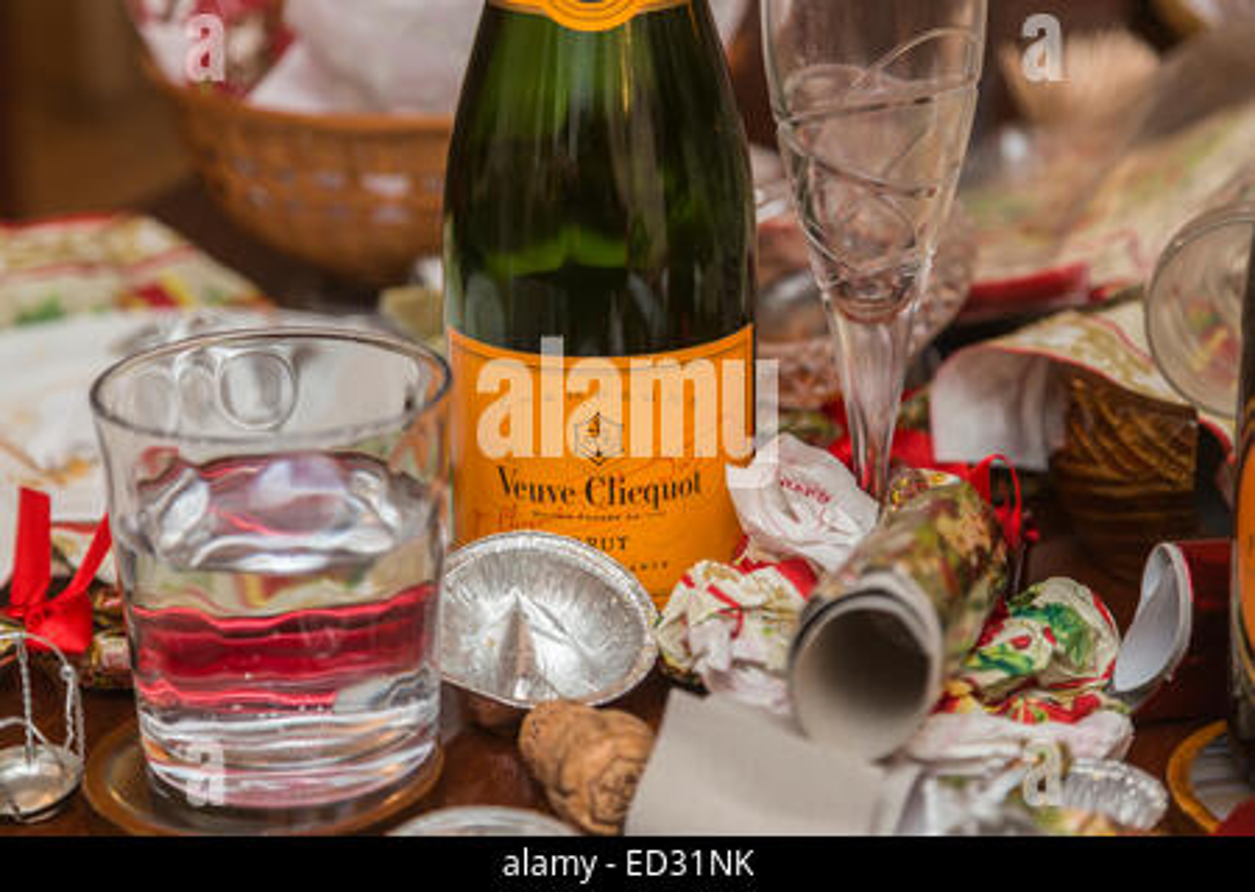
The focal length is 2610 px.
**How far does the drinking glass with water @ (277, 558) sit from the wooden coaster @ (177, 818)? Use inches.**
2.4 in or so.

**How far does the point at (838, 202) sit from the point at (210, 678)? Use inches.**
7.3 in or so.

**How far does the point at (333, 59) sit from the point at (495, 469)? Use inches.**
9.4 in or so.

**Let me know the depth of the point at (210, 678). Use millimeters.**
Somewhere near 571 mm.

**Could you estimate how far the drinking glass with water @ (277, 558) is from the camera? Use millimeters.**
Around 572 mm.

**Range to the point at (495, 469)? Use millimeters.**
It's 642 mm away.

